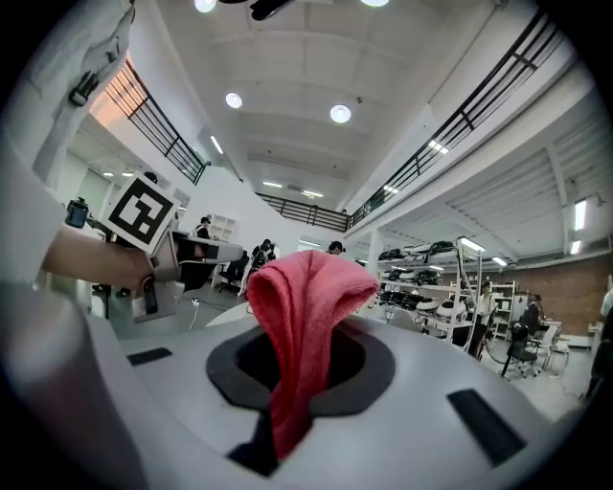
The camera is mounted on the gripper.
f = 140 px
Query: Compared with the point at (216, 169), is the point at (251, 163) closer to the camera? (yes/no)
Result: No
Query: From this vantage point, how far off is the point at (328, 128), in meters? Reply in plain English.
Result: 4.77 m.
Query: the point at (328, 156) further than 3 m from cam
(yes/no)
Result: Yes
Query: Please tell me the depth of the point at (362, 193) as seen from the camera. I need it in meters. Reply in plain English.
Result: Estimated at 6.21 m.
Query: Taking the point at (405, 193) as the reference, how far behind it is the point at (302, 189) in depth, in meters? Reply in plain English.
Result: The gap is 6.52 m.
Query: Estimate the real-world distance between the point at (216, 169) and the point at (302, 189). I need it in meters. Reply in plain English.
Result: The distance is about 5.31 m.
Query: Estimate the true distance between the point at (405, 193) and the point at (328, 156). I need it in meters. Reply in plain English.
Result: It comes to 4.96 m.
